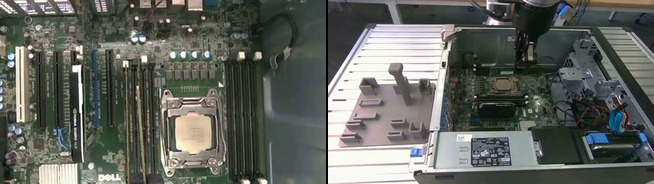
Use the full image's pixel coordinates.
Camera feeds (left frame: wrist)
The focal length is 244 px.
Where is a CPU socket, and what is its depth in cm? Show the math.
Position in the image: (192, 131)
Endpoints: (191, 97), (194, 167)
Size in pixels = √((194 - 191)² + (167 - 97)²) = 70 px
Real size ≈ 8.3 cm
Distance from the camera = focal length × real size / size in pixels = 244 × 8.3 / 70 = 28.9 cm
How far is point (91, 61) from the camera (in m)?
0.26
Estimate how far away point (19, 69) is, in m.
0.28
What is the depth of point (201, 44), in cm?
29.6
